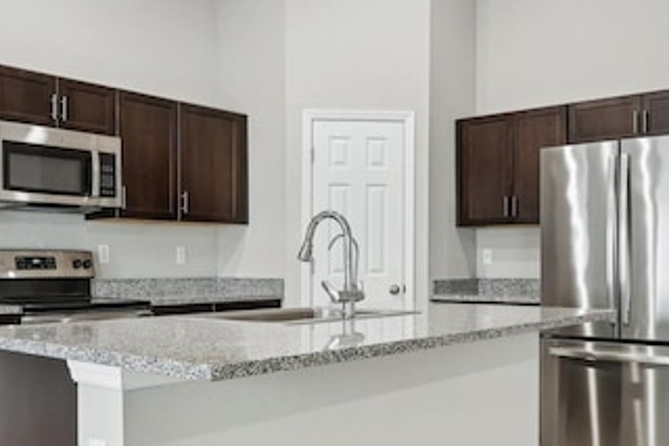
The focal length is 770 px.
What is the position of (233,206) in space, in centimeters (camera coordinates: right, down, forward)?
(-70, -11, 529)

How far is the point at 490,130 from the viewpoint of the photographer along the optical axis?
526 cm

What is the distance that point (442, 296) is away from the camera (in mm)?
5196

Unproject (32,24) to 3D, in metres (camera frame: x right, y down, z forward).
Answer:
(-1.77, -1.16, 4.56)

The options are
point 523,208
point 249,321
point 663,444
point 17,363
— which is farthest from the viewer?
point 523,208

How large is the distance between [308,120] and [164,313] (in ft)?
5.30

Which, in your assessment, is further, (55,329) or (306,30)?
(306,30)

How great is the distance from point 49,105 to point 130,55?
1.05 m

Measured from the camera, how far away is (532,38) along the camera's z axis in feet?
18.0

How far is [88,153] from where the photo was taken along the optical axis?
4.34 meters

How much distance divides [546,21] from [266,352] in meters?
4.39

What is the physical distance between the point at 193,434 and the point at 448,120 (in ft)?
12.7

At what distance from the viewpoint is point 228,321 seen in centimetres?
257

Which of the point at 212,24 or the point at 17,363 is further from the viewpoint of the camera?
the point at 212,24

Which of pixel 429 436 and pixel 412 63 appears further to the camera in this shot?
pixel 412 63

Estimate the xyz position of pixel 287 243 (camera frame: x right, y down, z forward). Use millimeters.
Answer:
(-315, 143, 5124)

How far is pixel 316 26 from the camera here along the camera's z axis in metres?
5.20

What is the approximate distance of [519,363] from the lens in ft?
10.8

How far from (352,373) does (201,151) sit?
120 inches

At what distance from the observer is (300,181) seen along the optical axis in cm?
510

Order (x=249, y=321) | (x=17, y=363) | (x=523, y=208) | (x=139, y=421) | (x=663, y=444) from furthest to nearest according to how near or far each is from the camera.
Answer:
1. (x=523, y=208)
2. (x=663, y=444)
3. (x=249, y=321)
4. (x=17, y=363)
5. (x=139, y=421)

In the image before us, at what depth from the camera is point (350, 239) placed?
2.62 m

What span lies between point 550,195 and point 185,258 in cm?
249
